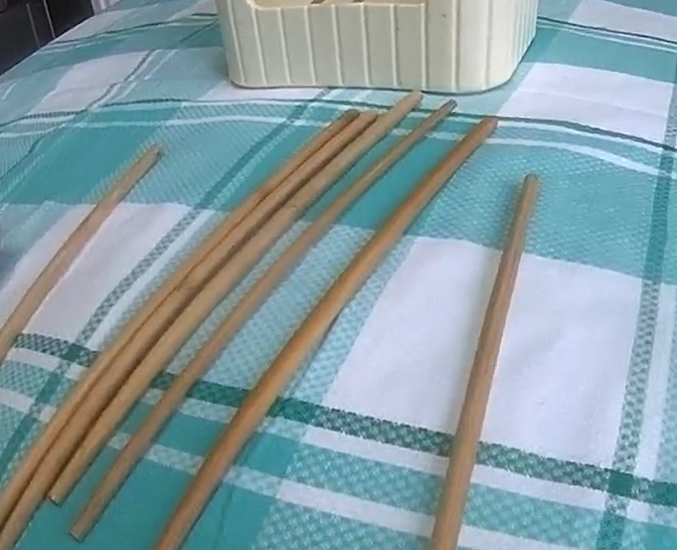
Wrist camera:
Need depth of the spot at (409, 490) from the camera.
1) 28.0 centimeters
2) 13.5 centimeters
2) 13.5 centimeters
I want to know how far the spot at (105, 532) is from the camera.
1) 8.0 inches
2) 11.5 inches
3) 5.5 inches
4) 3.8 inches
3) 5.5 inches
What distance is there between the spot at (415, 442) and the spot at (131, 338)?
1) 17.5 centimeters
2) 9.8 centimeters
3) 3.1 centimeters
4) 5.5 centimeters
2) 9.8 centimeters
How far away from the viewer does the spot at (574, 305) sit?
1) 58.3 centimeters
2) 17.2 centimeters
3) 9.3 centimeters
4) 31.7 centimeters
2) 17.2 centimeters
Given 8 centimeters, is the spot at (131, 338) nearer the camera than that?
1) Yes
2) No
2) No
